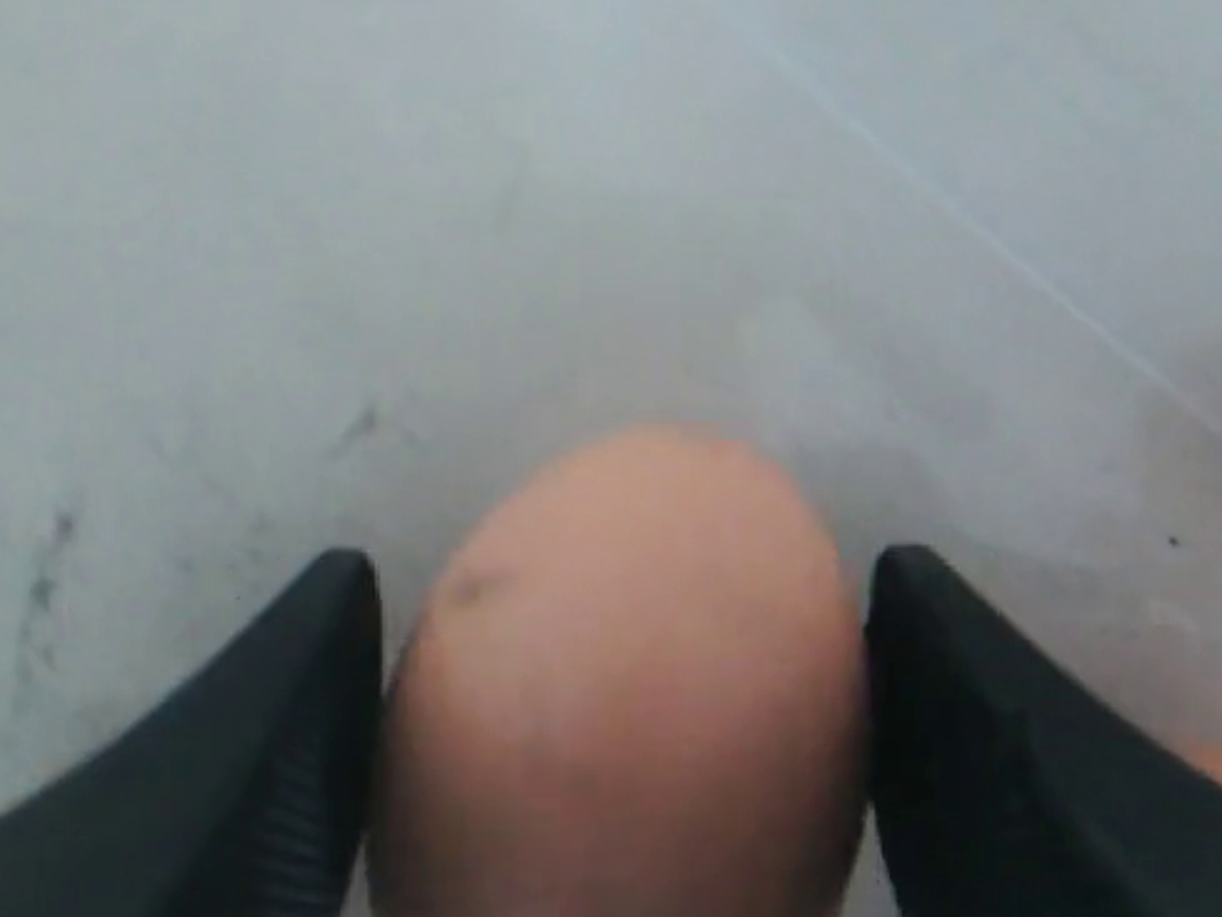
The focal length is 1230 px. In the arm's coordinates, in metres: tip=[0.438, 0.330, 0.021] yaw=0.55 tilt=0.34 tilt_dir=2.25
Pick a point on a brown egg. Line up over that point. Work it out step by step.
Brown egg: at (620, 748)
Going straight down, the gripper lands at: (630, 634)
Error right in the image: about 0.001 m
Error up in the image: about -0.003 m
Image right, in the arm's axes = (cos(yaw), sin(yaw)) = (cos(0.55), sin(0.55)) = (0.853, 0.523)
Image up, in the arm's axes = (-sin(yaw), cos(yaw)) = (-0.523, 0.853)
Move = error right * image right + error up * image up = 0.001 * (0.853, 0.523) + (-0.003) * (-0.523, 0.853) = (0.002, -0.002) m
New position = tip + move = (0.438, 0.330) + (0.002, -0.002) = (0.440, 0.328) m
Distance to move = sqrt(0.002^2 + (-0.002)^2) = 0.003 m
Lined up already (within 0.02 m)? 0.003 < 0.02, so yes
